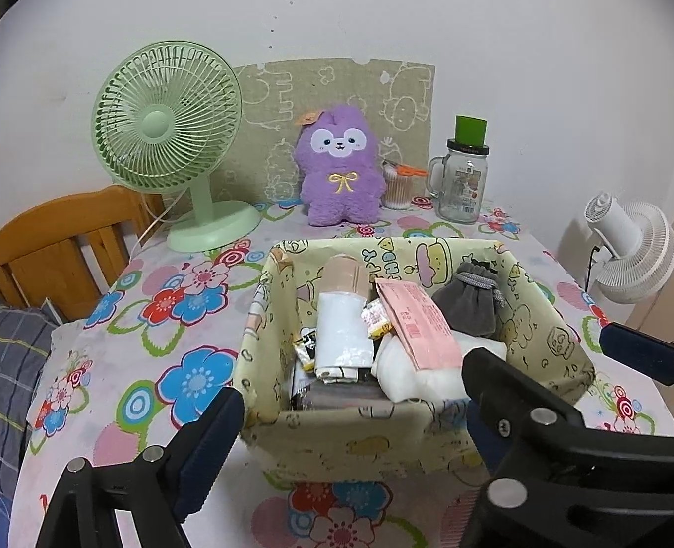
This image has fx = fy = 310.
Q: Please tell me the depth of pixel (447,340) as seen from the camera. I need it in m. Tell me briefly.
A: The picture puts pixel (447,340) at a depth of 0.190 m.
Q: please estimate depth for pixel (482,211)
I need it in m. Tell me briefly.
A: Pixel (482,211) appears at a camera distance of 0.548 m.
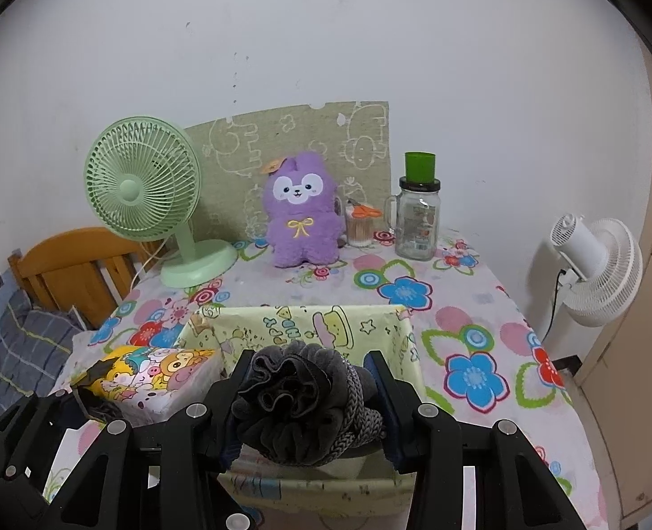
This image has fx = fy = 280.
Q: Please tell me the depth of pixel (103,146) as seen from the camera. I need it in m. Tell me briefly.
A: The picture puts pixel (103,146) at a depth of 0.290 m.
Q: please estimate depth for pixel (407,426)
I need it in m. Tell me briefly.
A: Pixel (407,426) appears at a camera distance of 0.068 m.
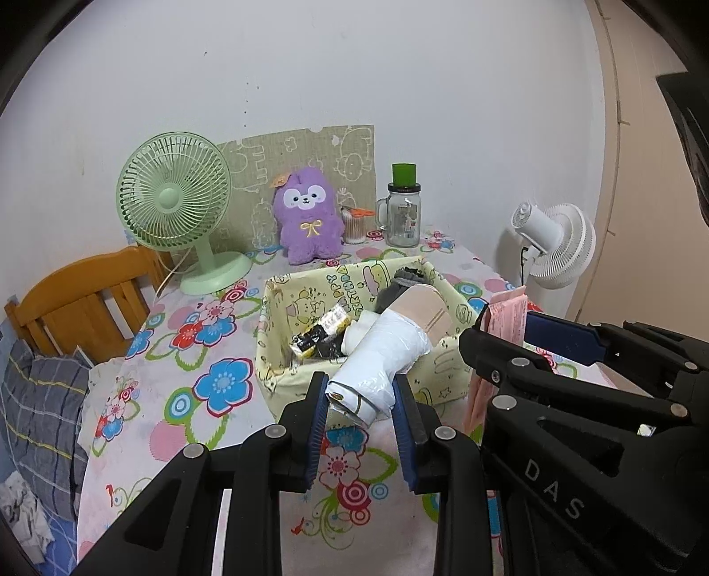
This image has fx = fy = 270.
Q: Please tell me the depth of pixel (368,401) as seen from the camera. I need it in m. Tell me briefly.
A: The picture puts pixel (368,401) at a depth of 0.100 m.
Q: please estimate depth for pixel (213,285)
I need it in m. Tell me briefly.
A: Pixel (213,285) appears at a camera distance of 0.496 m.
